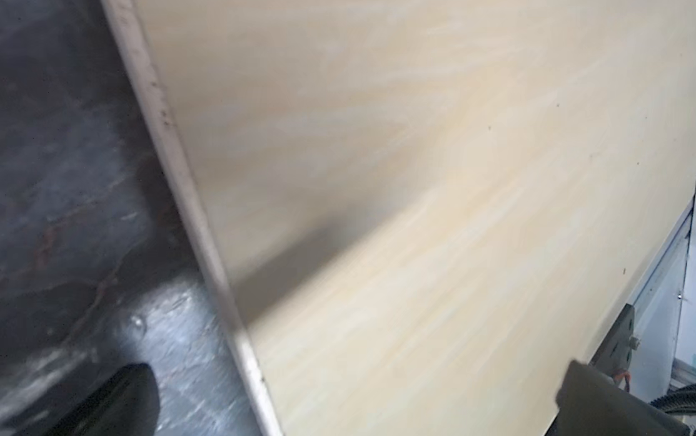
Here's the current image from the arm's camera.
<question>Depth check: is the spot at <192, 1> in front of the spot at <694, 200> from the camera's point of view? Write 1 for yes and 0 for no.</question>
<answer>1</answer>
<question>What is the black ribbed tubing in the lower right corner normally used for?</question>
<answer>Tubing like that is normally used to hold and protect cables or wires.</answer>
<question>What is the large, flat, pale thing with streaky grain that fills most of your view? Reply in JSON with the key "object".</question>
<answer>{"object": "wood-grain board or tabletop"}</answer>
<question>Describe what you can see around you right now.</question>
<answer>I'm looking at a light wood-grain surface that has a soft shadow across it and nothing sitting on it but a few small specks. Beyond its left edge is a dark, shiny, marbled surface, and at the right are some metal parts and black tubing. The dark tips of my gripper show at the bottom corners.</answer>
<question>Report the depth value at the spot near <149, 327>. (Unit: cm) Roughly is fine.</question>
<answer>The depth is 10 cm.</answer>
